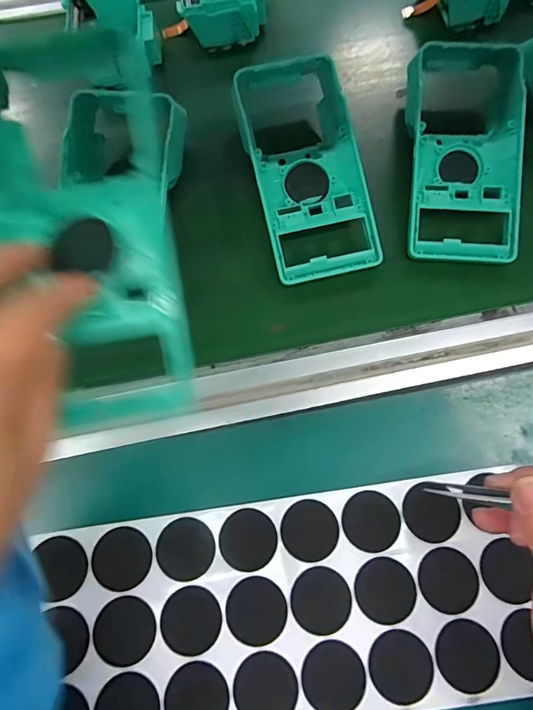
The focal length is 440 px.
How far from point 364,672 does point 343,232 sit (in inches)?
11.51

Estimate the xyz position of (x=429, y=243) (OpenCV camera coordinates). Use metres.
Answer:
(0.123, -0.085, 0.335)

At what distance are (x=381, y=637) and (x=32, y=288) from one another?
0.833ft

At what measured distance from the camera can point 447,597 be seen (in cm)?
25.3

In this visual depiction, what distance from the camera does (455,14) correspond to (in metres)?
0.411

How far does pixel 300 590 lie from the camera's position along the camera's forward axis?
0.842 feet

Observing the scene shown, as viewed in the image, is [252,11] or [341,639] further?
[252,11]

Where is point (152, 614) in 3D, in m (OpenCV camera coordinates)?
(-0.066, 0.149, 0.254)

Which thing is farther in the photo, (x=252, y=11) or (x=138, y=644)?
(x=252, y=11)

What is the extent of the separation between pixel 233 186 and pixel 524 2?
355 mm

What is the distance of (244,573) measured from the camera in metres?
0.260

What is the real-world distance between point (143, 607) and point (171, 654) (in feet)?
0.097

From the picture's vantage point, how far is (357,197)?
0.339m

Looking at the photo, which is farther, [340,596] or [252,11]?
[252,11]

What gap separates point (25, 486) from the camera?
164 millimetres

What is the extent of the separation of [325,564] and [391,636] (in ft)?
0.169

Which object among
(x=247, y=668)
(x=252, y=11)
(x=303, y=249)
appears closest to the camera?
(x=247, y=668)

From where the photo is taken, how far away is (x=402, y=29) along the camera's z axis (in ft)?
1.466

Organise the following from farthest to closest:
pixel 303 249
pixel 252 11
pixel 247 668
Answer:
1. pixel 252 11
2. pixel 303 249
3. pixel 247 668

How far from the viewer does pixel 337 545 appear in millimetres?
264

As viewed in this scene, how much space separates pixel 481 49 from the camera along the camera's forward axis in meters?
0.347

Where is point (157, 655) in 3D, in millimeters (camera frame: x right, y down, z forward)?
(-61, 169, 248)

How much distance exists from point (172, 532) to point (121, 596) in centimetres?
4.4
